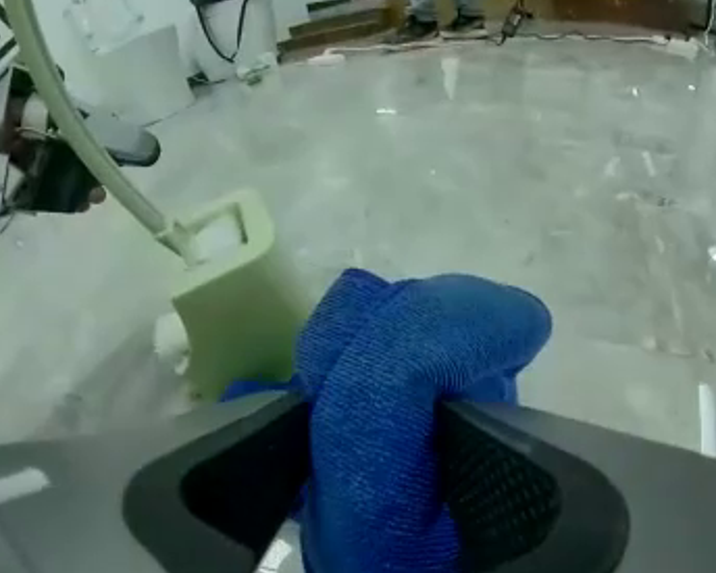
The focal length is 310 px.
**Question:** How far is pixel (431, 136) to pixel (384, 53)?
[A] 1927 millimetres
[B] 1045 millimetres
**Answer:** B

**Question:** Out of pixel (490, 182) and pixel (556, 259), which is closer in?
[A] pixel (556, 259)
[B] pixel (490, 182)
**Answer:** A

**Question:** From where this photo was taken, how far away is pixel (259, 130)?
[A] 1124 millimetres
[B] 3136 millimetres
[C] 672 millimetres
[D] 1877 millimetres
**Answer:** C

